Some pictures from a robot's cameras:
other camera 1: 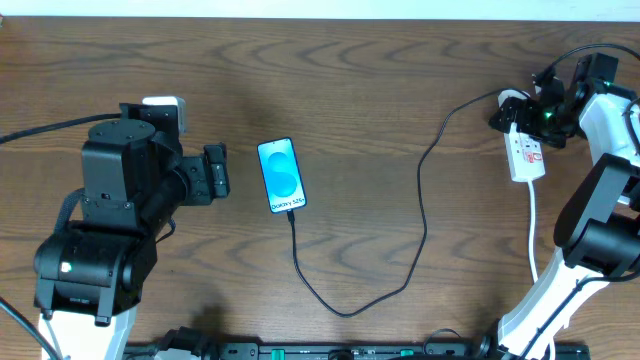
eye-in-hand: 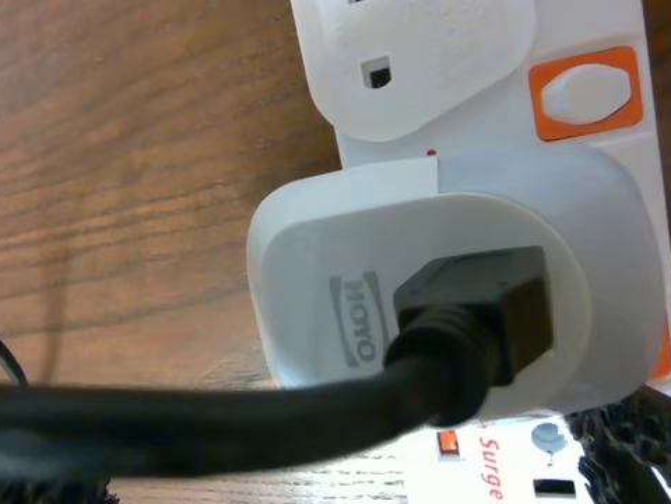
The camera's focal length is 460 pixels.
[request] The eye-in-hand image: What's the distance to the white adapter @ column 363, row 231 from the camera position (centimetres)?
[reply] Somewhere near 7.4 centimetres.
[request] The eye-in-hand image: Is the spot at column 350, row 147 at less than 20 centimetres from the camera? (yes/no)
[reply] yes
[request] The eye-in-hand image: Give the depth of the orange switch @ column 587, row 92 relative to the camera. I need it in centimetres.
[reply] I'd say 9.1 centimetres.
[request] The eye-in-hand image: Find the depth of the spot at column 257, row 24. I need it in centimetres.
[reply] I'd estimate 13.4 centimetres.
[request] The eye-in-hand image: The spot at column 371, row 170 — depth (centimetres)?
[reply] Looks like 7.9 centimetres.
